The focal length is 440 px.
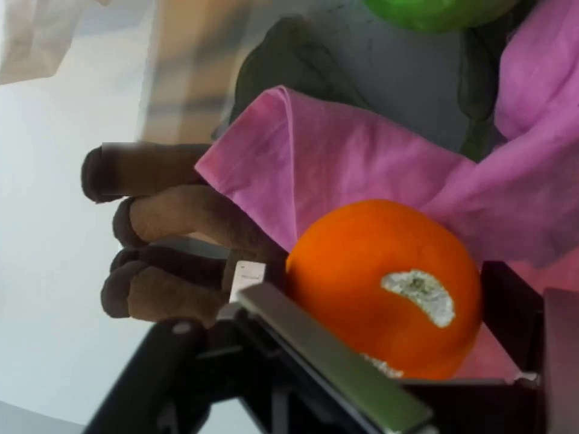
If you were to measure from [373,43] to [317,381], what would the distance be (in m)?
0.187

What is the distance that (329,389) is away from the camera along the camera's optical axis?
0.270ft

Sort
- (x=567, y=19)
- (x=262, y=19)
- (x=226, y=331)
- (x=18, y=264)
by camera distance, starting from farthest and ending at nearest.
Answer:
1. (x=18, y=264)
2. (x=262, y=19)
3. (x=567, y=19)
4. (x=226, y=331)

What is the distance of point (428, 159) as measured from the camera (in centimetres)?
19.0

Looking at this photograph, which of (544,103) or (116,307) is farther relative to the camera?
(116,307)

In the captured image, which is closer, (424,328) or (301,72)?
(424,328)

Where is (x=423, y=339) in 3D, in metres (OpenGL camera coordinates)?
(0.043, -0.039, -0.140)

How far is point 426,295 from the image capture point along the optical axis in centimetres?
13.9

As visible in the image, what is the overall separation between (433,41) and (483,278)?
0.125 metres

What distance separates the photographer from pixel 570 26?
164mm

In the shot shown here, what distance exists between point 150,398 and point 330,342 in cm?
3.8

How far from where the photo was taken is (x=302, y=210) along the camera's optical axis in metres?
0.196

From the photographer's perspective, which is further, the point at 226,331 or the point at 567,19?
the point at 567,19

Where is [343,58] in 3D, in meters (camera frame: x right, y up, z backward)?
(0.028, 0.082, -0.228)

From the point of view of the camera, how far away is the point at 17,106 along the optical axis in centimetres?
42.5

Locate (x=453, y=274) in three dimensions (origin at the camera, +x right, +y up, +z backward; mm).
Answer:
(53, -19, -142)

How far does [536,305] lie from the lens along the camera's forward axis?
0.126m

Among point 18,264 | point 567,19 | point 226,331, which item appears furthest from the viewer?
point 18,264

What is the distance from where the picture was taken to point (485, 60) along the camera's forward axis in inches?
8.28

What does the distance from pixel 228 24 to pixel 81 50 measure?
3.56 inches

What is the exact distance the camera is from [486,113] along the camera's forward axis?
0.738 ft

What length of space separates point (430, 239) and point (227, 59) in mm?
149

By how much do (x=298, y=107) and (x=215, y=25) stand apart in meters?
0.073
